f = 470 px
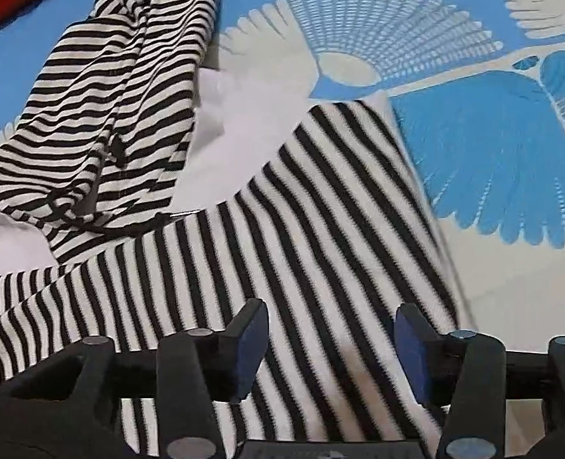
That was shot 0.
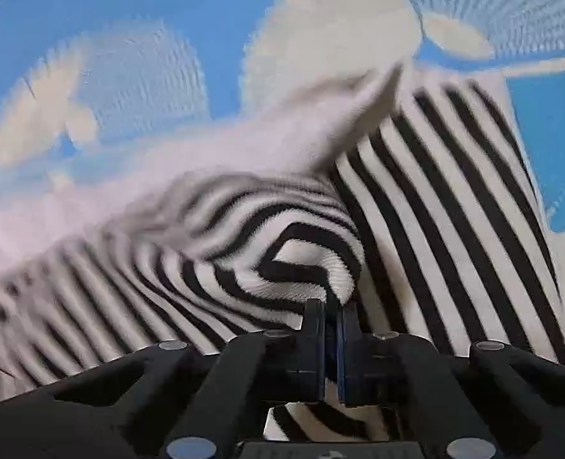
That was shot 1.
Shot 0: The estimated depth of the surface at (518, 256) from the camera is 0.25 metres.
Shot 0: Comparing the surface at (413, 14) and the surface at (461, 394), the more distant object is the surface at (413, 14).
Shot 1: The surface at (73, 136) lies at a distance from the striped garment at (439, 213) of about 0.32 metres.
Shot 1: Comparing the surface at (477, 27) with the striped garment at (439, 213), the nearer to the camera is the striped garment at (439, 213).
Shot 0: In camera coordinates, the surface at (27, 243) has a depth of 0.36 metres.
